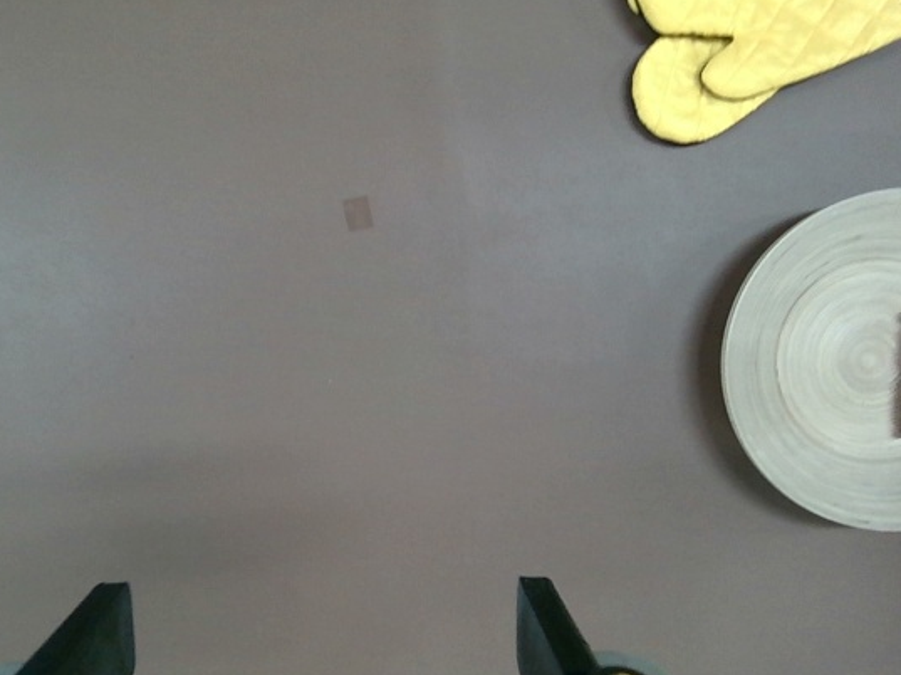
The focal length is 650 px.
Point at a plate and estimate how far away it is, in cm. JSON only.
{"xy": [812, 329], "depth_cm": 58.2}
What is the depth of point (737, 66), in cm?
56.5
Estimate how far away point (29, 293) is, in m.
0.61
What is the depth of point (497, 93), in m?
0.60
